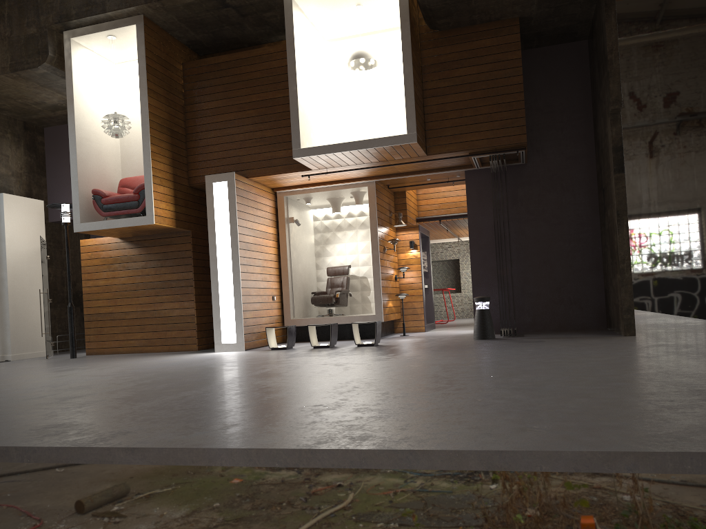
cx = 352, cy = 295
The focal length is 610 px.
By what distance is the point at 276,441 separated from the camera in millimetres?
3157

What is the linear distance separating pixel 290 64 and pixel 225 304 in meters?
4.10

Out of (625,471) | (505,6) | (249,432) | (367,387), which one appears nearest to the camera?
(625,471)

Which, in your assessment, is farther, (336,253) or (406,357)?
(336,253)

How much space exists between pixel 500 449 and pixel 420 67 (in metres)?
8.53

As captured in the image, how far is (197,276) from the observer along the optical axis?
37.3 feet

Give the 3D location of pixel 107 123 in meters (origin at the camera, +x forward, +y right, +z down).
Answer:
(10.59, -4.26, -2.97)

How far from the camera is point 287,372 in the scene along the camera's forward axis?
6473 mm

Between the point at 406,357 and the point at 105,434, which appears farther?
the point at 406,357

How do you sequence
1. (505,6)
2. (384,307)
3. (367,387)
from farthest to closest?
(384,307) > (505,6) > (367,387)

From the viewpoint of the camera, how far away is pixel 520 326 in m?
11.0

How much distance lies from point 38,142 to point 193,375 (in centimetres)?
952

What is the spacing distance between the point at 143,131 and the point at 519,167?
6567mm

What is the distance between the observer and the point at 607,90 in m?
8.84

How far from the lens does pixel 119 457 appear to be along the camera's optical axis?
3.24 metres

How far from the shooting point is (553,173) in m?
10.9

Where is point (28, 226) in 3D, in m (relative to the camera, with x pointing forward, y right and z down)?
(12.19, -6.48, -1.37)

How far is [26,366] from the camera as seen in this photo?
9952mm

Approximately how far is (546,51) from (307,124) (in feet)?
14.9

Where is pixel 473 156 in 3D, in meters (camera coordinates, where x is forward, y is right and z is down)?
(10.07, 2.00, -2.28)

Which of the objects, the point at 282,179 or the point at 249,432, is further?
the point at 282,179

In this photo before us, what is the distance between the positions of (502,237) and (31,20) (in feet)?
29.5

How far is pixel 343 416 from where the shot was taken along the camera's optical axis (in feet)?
12.3
